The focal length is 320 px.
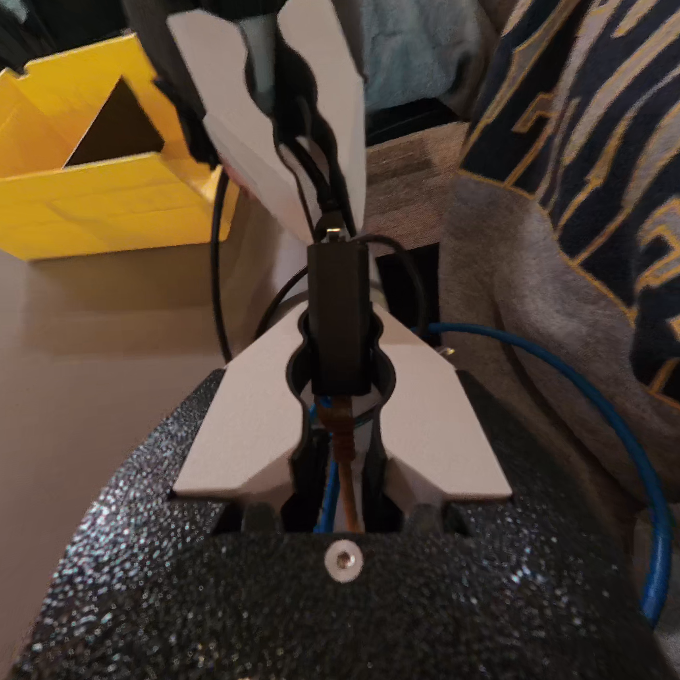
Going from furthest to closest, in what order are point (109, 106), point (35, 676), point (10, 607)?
point (109, 106) > point (10, 607) > point (35, 676)

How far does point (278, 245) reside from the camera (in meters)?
0.306

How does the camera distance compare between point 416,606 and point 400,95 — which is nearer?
point 416,606

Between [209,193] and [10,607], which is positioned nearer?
[10,607]

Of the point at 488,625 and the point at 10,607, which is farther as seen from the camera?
the point at 10,607

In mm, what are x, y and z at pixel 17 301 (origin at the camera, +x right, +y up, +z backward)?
(-351, 43, -348)

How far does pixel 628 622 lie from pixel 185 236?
0.362 m

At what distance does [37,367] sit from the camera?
0.299 metres

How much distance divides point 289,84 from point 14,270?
16.66 inches

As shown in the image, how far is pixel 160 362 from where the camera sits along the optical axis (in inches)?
10.77

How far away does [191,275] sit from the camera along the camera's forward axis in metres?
0.312

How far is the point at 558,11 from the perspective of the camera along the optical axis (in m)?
0.171

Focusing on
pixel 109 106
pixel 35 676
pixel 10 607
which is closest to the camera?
pixel 35 676

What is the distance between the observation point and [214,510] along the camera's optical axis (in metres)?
0.060

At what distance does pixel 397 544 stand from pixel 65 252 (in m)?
0.446

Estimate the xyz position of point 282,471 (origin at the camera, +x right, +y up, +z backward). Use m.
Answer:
(-0.012, -0.028, -0.068)

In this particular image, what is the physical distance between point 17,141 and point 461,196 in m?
0.504

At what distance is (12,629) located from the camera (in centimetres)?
20.5

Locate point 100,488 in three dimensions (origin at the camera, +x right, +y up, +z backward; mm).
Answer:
(-175, -109, -234)

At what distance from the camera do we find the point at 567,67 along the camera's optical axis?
0.573 ft

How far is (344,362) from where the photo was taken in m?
0.106

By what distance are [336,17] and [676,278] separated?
0.172 meters

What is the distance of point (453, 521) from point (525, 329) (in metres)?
0.185
